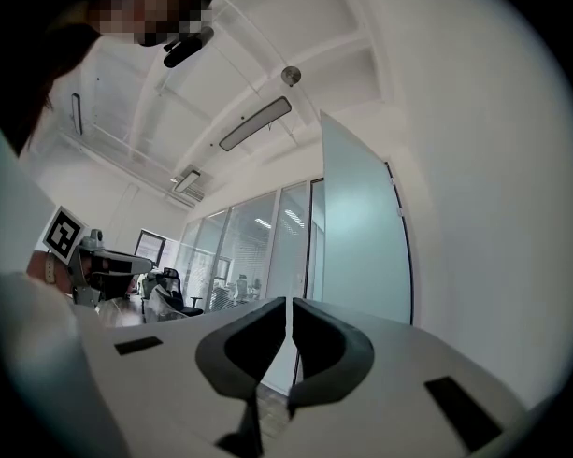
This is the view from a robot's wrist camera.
Measure the surface at [246, 220] to the surface at [246, 237], straight line.
Approximately 0.31 m.
Would the surface at [246, 220] be more than 2.9 m from the camera in this shot? (yes/no)
No.
How far into the scene is the surface at [291, 258], counting from the camera?
Approximately 1.44 m.
What distance separates the surface at [211, 245] from the camera?
Approximately 2.46 m.
Distance of the surface at [256, 116] from the lens?
Approximately 1.38 m.
